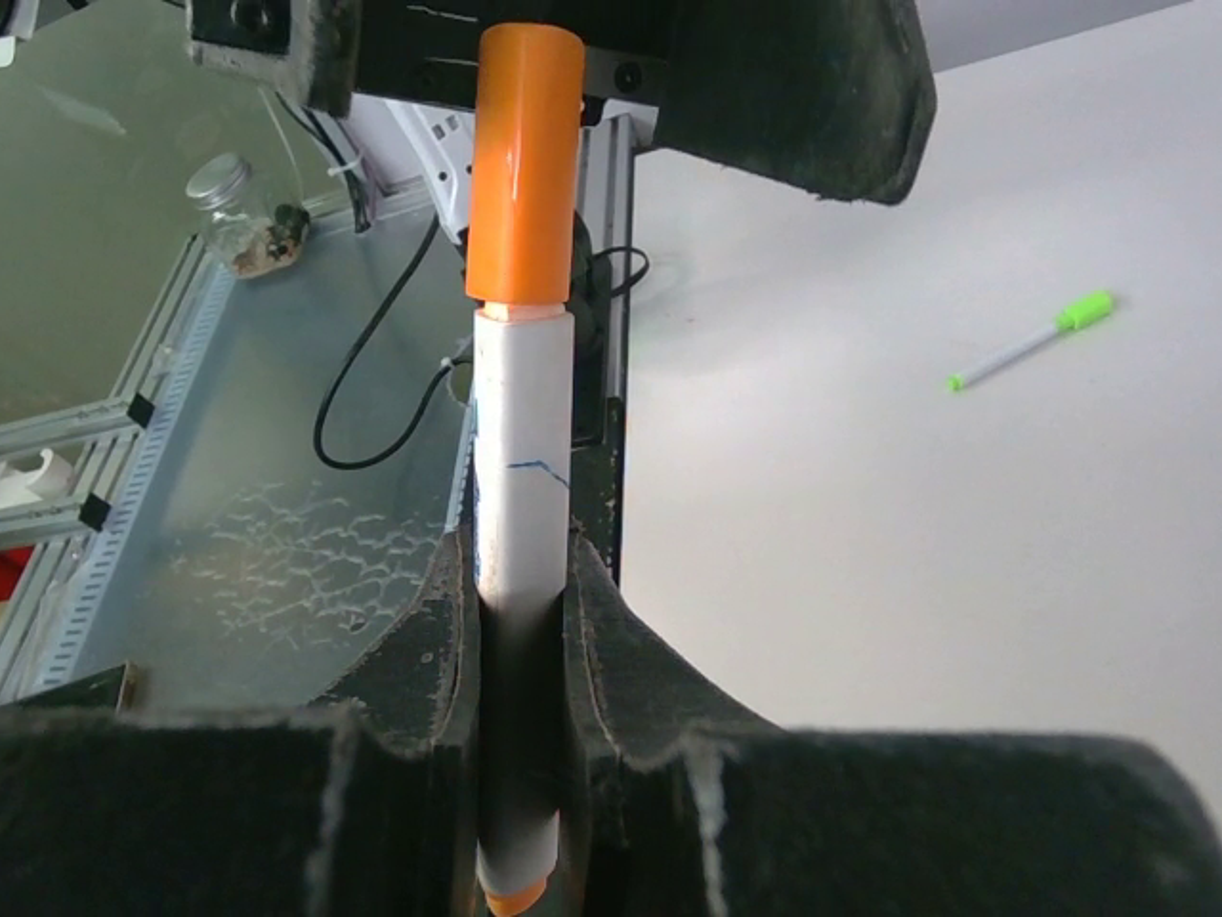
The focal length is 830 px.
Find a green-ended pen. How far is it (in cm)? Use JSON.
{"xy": [1093, 306], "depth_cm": 50.0}
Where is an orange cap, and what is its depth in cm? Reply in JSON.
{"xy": [531, 56], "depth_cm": 8.8}
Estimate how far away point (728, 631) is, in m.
0.482
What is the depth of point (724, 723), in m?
0.074
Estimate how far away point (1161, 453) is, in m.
0.444
